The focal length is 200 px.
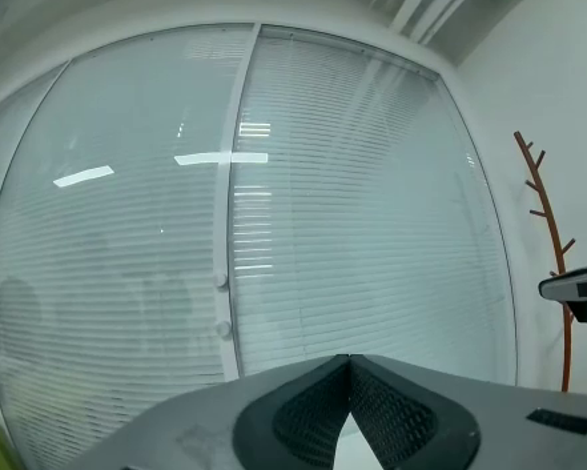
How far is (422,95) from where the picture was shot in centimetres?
73.2

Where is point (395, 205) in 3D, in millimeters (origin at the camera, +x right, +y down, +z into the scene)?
(298, -93, 542)

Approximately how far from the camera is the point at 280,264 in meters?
0.471

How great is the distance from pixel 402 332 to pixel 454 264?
299 mm

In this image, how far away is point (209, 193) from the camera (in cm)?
49.9

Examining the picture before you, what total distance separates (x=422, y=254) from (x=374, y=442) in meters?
0.568

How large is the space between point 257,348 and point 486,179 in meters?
1.094

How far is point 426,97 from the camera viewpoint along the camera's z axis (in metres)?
0.732

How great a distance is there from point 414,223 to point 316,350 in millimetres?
459

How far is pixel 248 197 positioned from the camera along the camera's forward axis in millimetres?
507

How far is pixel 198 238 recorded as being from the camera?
0.469m

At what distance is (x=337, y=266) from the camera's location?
0.479 meters

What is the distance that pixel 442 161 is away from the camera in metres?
0.623

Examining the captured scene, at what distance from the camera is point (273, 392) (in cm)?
6.4

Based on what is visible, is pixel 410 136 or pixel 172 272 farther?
pixel 410 136

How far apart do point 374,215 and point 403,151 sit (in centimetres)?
29.5

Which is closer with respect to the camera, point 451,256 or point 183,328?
point 183,328

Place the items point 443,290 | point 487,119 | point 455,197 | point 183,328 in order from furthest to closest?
1. point 487,119
2. point 455,197
3. point 443,290
4. point 183,328

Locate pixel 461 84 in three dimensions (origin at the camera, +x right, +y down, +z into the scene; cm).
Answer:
(96.3, -99.8, 83.2)

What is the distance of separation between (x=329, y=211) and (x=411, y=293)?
1.068 ft

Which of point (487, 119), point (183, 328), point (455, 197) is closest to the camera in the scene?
point (183, 328)

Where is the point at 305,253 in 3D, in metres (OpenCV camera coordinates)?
(0.028, 0.044, 0.482)

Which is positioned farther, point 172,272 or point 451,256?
point 451,256
